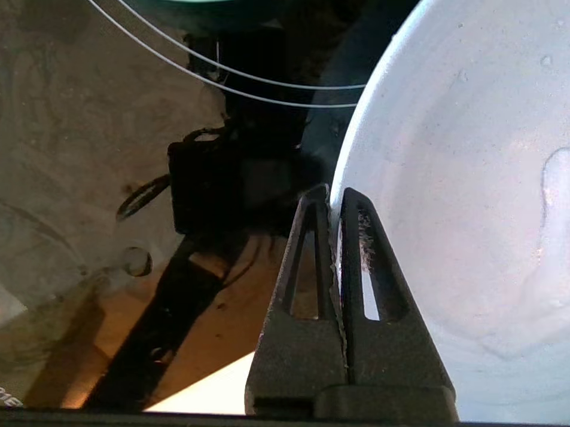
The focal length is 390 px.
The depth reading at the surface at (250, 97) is 12.9 cm.
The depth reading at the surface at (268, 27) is 12.3 cm.
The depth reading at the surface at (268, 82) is 12.9 cm.
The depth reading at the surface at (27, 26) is 11.1 cm.
